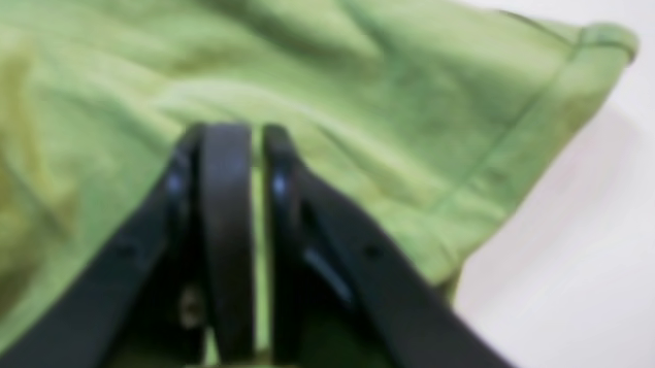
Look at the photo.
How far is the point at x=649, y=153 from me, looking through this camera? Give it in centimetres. 19.0 cm
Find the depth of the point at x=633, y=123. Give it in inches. 7.5 in
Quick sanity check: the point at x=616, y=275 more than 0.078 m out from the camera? yes
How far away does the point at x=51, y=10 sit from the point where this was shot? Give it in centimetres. 15.1 cm
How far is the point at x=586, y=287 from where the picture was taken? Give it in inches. 6.9 in
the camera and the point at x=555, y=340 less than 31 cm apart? yes
